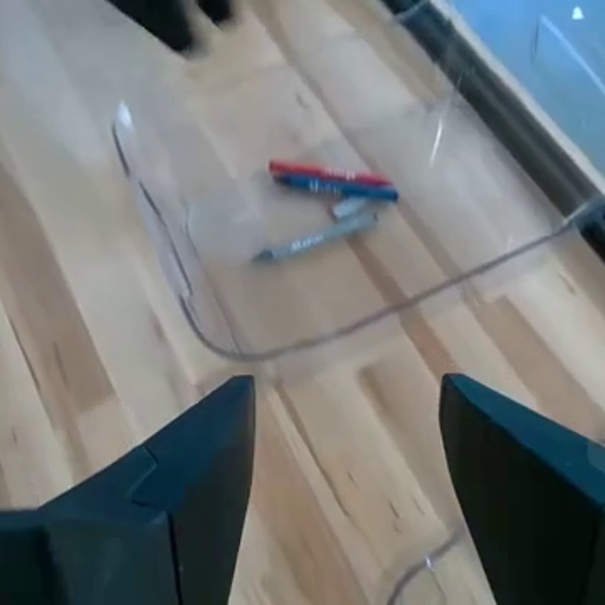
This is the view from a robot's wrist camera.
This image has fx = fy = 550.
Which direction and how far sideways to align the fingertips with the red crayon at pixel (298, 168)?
For the red crayon at pixel (298, 168): 1.5 cm to the left.

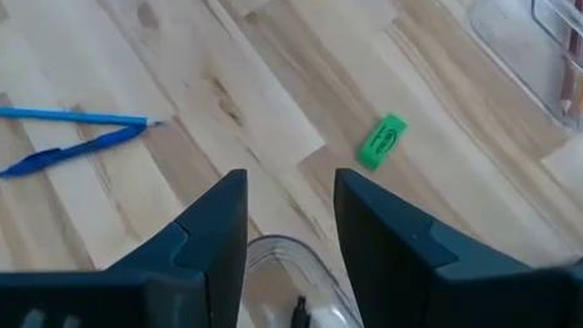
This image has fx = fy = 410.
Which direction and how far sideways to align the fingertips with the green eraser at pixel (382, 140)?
For the green eraser at pixel (382, 140): 9.3 cm to the right.

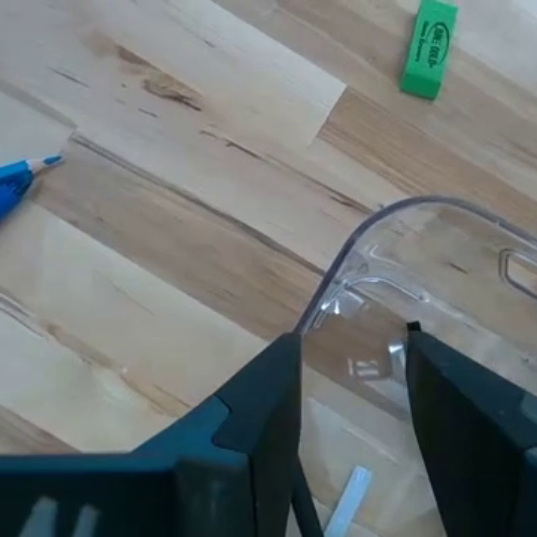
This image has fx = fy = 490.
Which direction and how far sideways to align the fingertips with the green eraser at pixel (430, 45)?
For the green eraser at pixel (430, 45): 4.8 cm to the right.

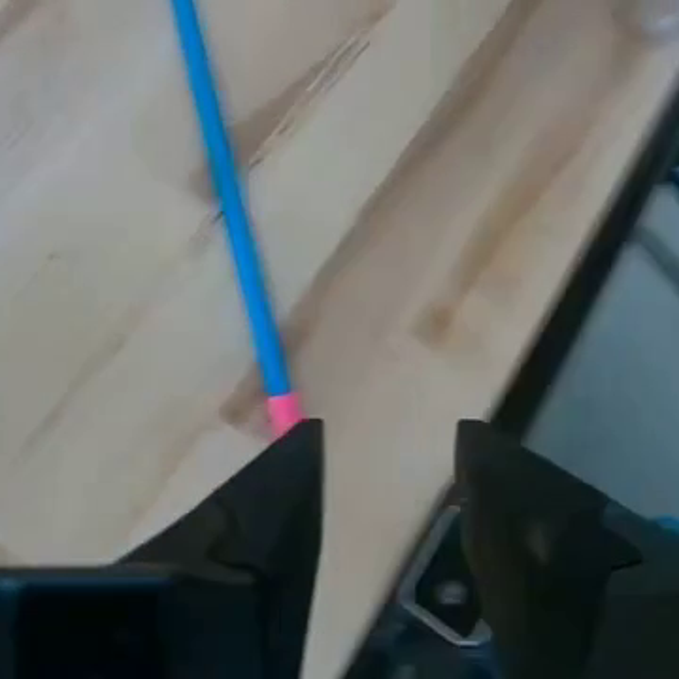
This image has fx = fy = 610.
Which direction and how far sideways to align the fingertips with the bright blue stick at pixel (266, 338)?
For the bright blue stick at pixel (266, 338): 3.7 cm to the left.

